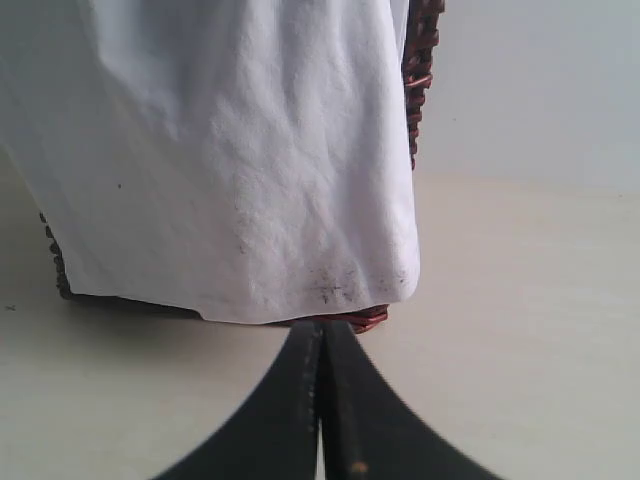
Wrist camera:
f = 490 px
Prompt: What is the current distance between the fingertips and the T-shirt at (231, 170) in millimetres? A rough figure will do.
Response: 164

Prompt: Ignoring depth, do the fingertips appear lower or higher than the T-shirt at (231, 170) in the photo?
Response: lower

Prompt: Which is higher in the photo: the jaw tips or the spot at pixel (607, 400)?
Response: the jaw tips

